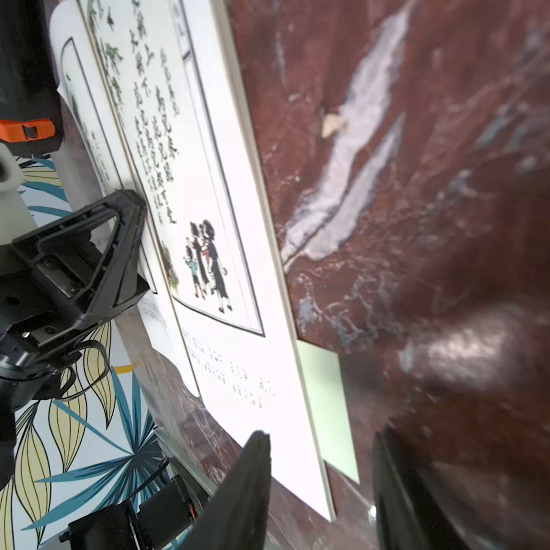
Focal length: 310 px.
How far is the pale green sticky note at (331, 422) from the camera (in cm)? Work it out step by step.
Actual span: about 5.2 cm
Edge pixels: (315, 345), (343, 473)
Apparent span = sqrt((343 - 315)^2 + (473 - 345)^2) = 131 px
Distance = focal length * actual span / apparent span = 310 * 5.2 / 131 = 12.3 cm
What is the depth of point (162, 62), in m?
0.124
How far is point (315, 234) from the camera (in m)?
0.092
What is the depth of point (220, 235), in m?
0.135
